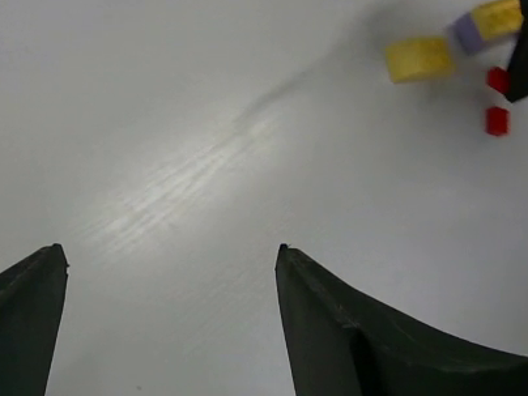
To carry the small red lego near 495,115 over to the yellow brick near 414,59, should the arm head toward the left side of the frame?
yes
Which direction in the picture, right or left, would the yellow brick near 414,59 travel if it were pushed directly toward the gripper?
left
